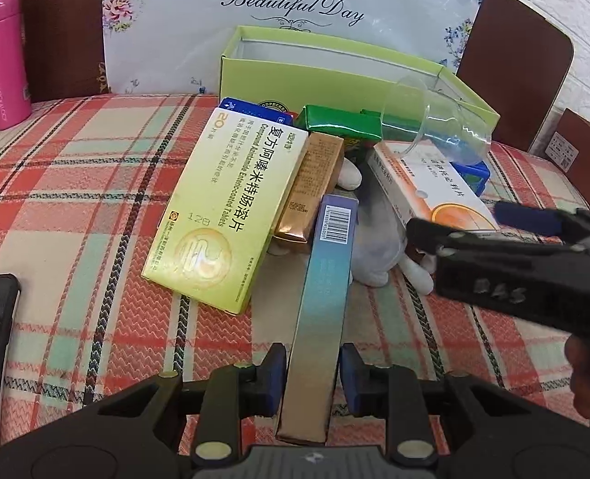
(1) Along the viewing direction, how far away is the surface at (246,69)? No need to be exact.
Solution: Around 26 cm.
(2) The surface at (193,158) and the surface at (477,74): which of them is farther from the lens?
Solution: The surface at (477,74) is the more distant one.
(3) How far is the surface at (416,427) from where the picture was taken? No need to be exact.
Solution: Roughly 6 cm.
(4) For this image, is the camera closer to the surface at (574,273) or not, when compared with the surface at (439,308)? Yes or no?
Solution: yes
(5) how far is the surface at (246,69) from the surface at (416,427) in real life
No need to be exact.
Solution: ~27 cm
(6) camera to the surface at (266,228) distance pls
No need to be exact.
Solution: I'd estimate 19 cm.
